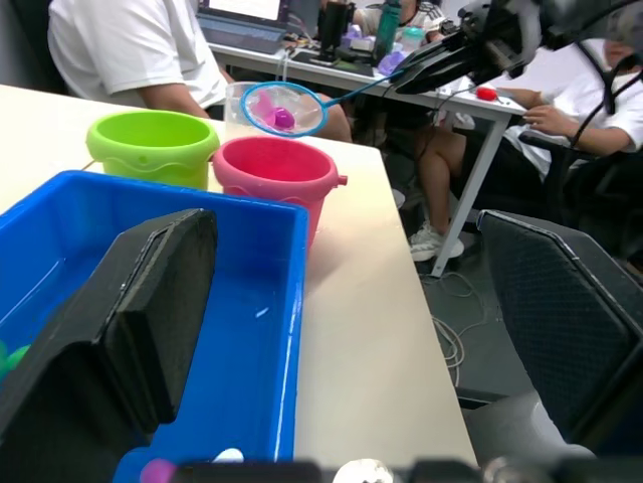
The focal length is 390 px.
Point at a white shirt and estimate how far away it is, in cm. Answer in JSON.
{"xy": [113, 47], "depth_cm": 77.6}
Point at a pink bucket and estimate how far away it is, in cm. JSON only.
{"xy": [259, 166], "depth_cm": 38.7}
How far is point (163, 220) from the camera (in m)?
0.078
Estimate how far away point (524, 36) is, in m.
0.314
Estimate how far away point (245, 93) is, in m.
0.376
